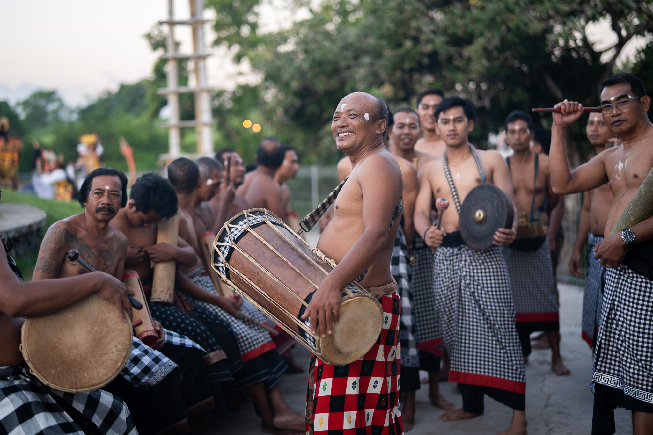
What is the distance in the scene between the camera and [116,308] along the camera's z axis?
2.56 metres

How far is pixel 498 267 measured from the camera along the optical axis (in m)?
4.00

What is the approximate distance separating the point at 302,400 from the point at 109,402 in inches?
83.6

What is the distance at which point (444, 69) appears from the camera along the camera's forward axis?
11016 mm

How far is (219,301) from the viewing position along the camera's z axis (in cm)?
425

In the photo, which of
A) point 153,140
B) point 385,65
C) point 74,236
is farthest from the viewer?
point 153,140

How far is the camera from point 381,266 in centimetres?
285

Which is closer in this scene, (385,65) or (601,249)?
(601,249)

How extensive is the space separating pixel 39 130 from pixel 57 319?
69.9 metres

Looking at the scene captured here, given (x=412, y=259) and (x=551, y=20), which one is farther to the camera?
(x=551, y=20)

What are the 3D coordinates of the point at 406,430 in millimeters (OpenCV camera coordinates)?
(611, 1628, 3984)

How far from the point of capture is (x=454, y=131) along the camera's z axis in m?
4.23

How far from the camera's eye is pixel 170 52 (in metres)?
14.7

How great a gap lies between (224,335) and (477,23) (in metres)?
8.00

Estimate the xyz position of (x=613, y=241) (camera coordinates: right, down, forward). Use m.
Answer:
(1.73, 0.14, 3.13)

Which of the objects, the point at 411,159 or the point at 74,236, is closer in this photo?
the point at 74,236

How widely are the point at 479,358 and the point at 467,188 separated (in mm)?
1319

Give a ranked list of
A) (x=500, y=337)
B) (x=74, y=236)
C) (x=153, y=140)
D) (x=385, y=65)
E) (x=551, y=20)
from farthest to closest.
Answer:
(x=153, y=140)
(x=385, y=65)
(x=551, y=20)
(x=500, y=337)
(x=74, y=236)

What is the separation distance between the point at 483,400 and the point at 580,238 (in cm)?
207

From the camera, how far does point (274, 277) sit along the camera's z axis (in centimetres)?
263

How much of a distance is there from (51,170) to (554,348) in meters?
18.4

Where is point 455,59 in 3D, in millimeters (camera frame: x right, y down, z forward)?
(2663, -3266, 10750)

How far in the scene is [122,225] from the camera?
3822mm
